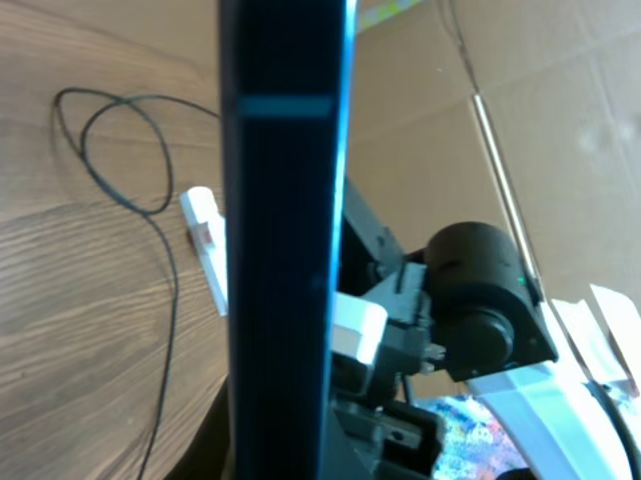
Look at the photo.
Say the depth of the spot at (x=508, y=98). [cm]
85.0 centimeters
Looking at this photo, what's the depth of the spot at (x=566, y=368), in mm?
241 millimeters
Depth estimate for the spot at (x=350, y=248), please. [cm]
22.7 centimeters
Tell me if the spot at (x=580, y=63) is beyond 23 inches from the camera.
yes
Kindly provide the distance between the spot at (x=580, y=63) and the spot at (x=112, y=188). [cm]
81.3 centimeters
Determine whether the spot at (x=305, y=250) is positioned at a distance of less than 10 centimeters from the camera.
yes
